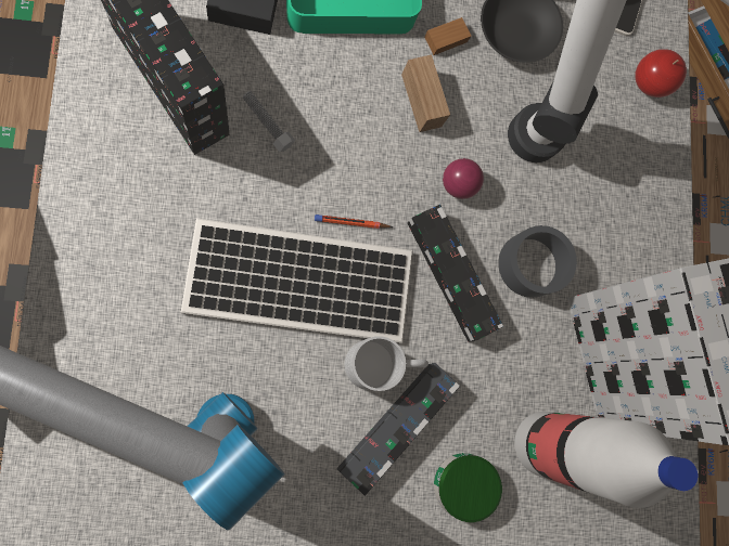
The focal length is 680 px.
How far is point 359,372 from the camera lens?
0.927m

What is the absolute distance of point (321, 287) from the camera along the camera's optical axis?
92.3 centimetres

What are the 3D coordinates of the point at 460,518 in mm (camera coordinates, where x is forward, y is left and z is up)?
(888, -123, -317)

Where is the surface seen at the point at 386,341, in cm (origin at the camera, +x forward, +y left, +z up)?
(88.0, -2.8, -8.8)

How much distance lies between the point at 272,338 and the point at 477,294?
0.932ft

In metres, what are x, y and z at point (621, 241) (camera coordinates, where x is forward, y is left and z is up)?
(1.019, -0.375, 0.047)

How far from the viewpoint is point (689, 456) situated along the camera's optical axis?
3.227 feet

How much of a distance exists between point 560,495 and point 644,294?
320 mm

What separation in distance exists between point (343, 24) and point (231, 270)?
1.273 feet

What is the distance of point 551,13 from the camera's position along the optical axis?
1037 millimetres

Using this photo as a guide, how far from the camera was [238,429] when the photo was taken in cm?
54.7

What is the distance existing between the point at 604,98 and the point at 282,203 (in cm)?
51.7

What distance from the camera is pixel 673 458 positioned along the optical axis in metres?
0.657

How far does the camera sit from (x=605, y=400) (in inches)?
36.92

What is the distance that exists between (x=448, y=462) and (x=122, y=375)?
44.4 cm

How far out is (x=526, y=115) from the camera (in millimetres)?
989

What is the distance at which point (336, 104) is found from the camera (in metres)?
0.985
